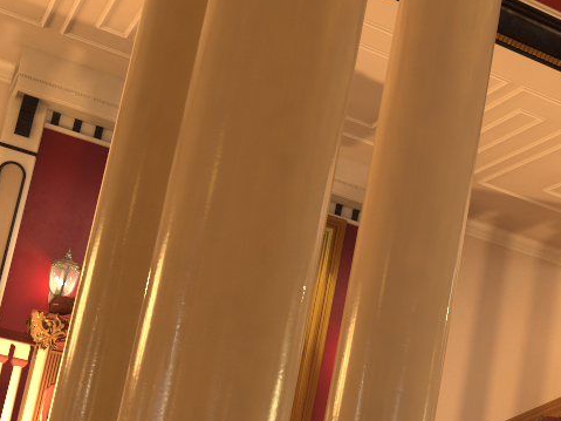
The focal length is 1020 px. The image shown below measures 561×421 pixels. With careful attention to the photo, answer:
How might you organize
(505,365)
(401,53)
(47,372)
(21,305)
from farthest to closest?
(505,365) → (21,305) → (47,372) → (401,53)

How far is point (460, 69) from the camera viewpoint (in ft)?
11.1

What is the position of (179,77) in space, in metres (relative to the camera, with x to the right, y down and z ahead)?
(-0.28, -0.36, 3.01)

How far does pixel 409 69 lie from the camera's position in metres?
3.41

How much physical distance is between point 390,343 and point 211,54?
3.99 ft

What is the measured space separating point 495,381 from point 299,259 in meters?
11.4

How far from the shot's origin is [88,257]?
9.64 ft

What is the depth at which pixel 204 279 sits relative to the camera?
2039mm

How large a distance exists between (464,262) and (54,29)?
5807 millimetres

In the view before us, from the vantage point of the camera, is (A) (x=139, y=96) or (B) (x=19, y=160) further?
(B) (x=19, y=160)

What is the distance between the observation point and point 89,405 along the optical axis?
8.93 ft

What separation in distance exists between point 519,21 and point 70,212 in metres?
5.25

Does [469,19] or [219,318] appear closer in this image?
[219,318]

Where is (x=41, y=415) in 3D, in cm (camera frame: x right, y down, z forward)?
(-159, 139, 693)

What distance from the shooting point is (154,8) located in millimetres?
3124

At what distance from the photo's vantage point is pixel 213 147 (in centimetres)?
214

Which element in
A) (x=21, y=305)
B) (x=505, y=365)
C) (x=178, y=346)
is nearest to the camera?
(x=178, y=346)

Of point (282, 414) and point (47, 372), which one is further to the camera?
point (47, 372)

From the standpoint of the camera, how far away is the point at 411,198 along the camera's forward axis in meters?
3.24

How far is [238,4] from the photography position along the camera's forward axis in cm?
225

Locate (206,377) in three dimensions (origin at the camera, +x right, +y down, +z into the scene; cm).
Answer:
(-14, 32, 198)

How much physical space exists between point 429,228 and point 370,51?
255 inches

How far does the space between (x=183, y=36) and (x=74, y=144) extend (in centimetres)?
847
